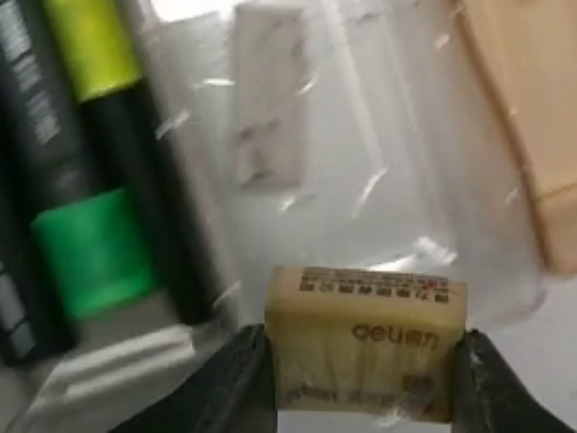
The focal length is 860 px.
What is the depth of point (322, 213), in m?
0.28
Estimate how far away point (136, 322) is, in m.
0.28
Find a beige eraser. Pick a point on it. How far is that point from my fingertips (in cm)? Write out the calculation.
Where the fingertips would meet: at (365, 350), depth ≈ 14.9 cm
Beige eraser: at (366, 342), depth ≈ 14.0 cm
Forward = object depth - fingertip depth = 14.0 - 14.9 = -0.9 cm
Right of the fingertips ≈ 0.0 cm
Down from the fingertips ≈ -0.2 cm
Total distance = sqrt(forward^2 + right^2 + down^2) = sqrt((-0.9)^2 + 0.0^2 + (-0.2)^2) = 0.9 cm
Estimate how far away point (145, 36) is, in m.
0.26
